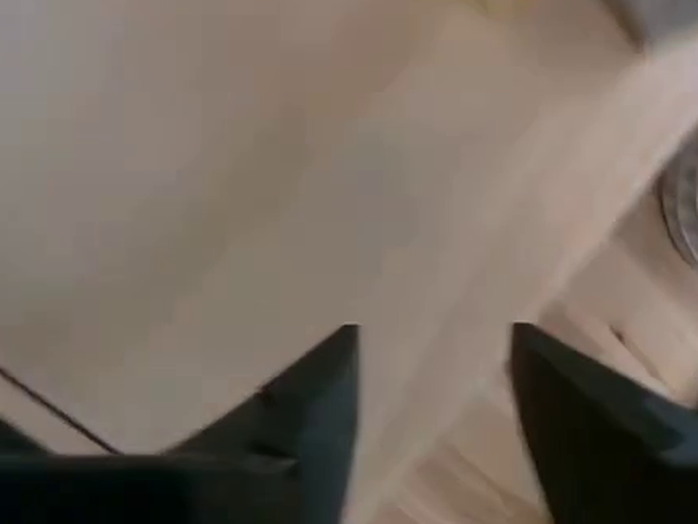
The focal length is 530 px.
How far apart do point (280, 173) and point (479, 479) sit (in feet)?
0.862

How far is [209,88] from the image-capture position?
15.2 cm

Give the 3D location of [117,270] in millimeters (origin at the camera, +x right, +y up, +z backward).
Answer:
(-66, -2, -155)

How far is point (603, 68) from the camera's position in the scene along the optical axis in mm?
172

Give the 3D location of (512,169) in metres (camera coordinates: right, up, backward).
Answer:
(0.054, 0.030, -0.166)

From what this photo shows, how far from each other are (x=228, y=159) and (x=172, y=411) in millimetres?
76

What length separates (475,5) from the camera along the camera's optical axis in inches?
6.30

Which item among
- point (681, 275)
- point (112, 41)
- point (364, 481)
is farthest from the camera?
point (681, 275)

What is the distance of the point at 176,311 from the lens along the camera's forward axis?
6.21 inches

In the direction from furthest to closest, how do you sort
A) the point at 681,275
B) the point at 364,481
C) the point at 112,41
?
the point at 681,275 → the point at 364,481 → the point at 112,41

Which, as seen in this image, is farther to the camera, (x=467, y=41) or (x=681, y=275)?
(x=681, y=275)

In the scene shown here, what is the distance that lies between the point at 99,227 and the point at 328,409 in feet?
0.359

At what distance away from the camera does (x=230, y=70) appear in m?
0.152

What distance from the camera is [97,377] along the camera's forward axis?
15.4 cm

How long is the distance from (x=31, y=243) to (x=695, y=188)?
344 mm

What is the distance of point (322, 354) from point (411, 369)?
0.289ft

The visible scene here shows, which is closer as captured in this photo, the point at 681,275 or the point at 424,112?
the point at 424,112

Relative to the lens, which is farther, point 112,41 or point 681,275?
point 681,275

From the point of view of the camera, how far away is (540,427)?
87 mm

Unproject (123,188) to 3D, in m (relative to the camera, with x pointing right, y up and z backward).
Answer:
(-0.064, 0.021, -0.154)

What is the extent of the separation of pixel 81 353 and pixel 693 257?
35.8cm

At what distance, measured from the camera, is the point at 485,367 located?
17.6 cm

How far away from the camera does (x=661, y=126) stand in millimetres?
180
